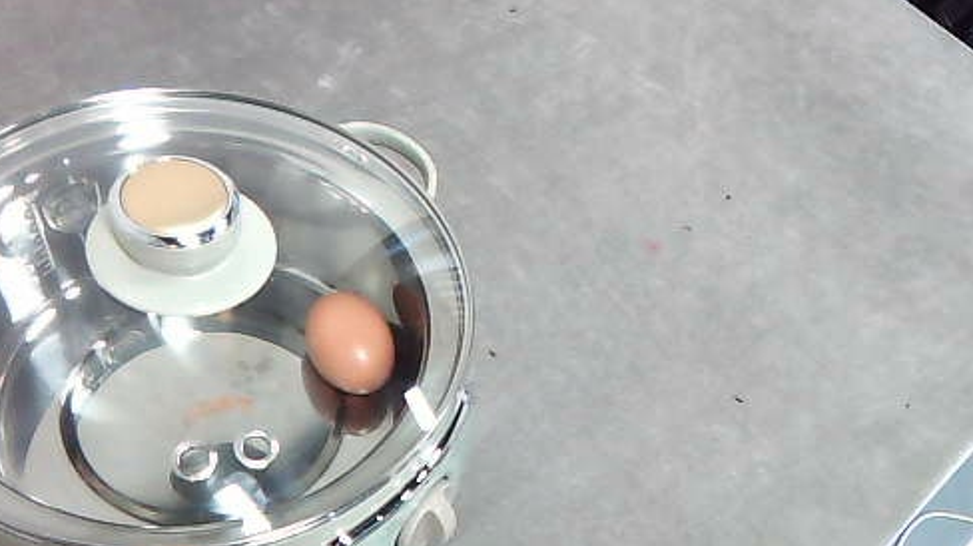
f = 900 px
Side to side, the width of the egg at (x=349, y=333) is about 1.7 inches.
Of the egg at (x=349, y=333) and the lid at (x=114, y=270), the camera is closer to the lid.
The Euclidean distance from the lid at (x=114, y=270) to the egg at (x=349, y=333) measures 5.2 inches.
